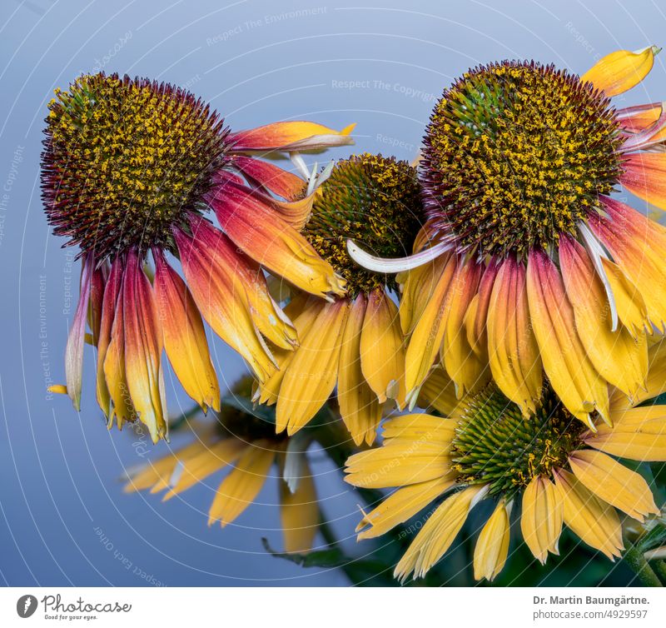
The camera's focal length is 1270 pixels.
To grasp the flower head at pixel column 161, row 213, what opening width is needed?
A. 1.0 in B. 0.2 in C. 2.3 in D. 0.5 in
C
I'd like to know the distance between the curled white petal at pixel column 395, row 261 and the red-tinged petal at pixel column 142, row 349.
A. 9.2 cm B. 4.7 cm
B
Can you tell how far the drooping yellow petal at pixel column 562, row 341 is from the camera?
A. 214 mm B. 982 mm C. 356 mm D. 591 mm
A
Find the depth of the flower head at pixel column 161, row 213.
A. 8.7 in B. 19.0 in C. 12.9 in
A
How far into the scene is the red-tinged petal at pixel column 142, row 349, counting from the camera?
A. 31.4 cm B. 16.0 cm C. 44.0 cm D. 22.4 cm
D
